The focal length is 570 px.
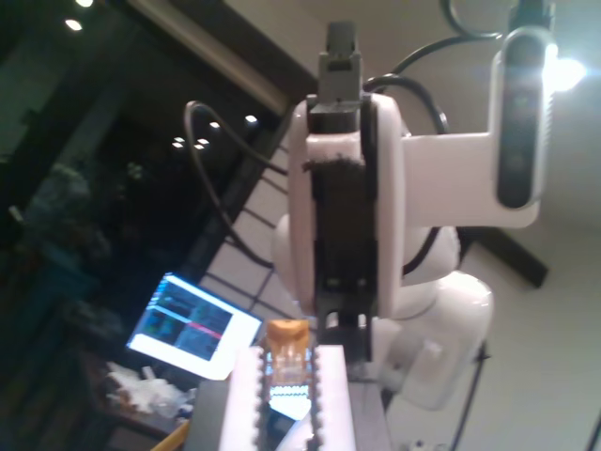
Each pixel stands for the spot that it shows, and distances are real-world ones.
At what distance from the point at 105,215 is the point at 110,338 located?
2.553ft

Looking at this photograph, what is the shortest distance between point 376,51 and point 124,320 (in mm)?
1782

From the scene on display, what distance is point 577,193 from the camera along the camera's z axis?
301.1cm

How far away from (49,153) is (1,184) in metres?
0.272

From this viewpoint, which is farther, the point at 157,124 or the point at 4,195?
the point at 157,124

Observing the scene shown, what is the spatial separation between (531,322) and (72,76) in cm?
280.0

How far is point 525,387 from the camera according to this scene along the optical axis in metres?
3.095

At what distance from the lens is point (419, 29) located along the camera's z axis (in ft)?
8.443

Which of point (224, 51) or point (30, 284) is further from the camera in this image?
point (224, 51)

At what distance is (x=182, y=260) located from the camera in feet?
10.073

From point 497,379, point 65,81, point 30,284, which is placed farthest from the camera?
point 497,379

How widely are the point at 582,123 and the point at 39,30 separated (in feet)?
8.628

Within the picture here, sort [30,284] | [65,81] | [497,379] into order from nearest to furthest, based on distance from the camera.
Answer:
[30,284], [65,81], [497,379]

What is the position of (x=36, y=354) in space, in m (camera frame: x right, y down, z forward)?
(-1.194, 0.561, 2.599)

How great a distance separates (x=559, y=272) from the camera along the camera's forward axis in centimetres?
330.1

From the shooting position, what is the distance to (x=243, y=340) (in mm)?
2231

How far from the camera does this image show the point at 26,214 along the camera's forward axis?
277.1 cm

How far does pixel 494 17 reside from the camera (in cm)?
223.9

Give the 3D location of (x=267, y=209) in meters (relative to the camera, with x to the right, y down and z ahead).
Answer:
(-0.181, -0.104, 3.000)

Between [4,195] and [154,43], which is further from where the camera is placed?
[154,43]

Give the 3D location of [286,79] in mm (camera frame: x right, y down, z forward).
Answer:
(-79, -810, 3093)

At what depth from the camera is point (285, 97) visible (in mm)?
3237

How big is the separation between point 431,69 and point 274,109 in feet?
3.107
